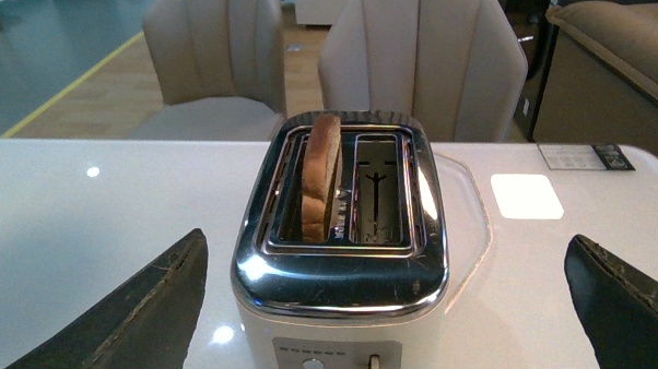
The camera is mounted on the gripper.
**Question:** Which direction and how far sideways to align the fingertips with the bread (cm)? Roughly is fine.
**Answer:** left 3 cm

**Question:** Distance from the jaw tips to the bread along the approach axis (cm)? Roughly is fine.
**Answer:** about 22 cm

